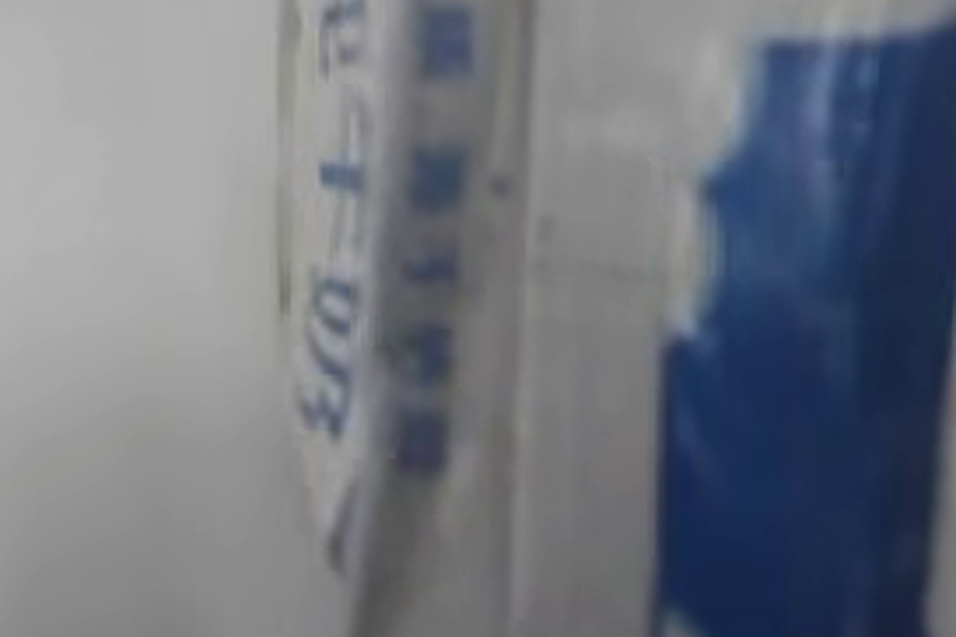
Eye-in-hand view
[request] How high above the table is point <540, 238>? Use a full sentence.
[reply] Relative to the table, the height of point <540, 238> is 10.4 cm.
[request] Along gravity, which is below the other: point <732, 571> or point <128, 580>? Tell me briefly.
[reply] The one that's lower is point <128, 580>.
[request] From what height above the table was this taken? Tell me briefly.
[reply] The camera is 20.2 cm above the table.
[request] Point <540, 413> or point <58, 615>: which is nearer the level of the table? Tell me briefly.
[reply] Of point <540, 413> and point <58, 615>, point <58, 615> is lower.
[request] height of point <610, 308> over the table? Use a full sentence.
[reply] Relative to the table, the height of point <610, 308> is 10.5 cm.
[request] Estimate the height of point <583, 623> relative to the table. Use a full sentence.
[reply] Relative to the table, the height of point <583, 623> is 10.5 cm.
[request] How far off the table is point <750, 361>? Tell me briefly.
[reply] Point <750, 361> is 10.6 cm above the table.
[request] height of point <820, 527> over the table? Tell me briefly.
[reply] Measured up from the table, point <820, 527> is at 10.7 cm.
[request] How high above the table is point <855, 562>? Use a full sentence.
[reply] Relative to the table, the height of point <855, 562> is 10.7 cm.
